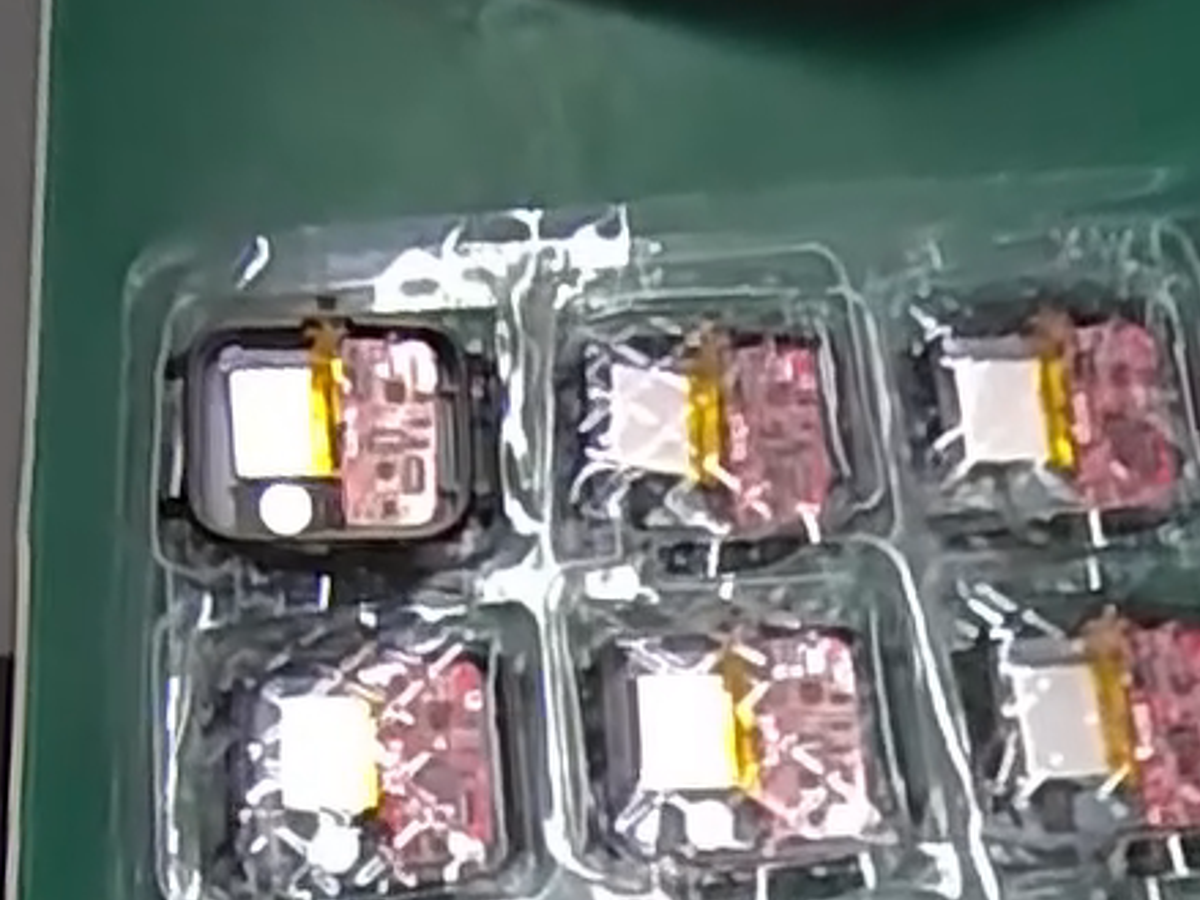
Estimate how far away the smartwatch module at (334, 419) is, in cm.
26.8
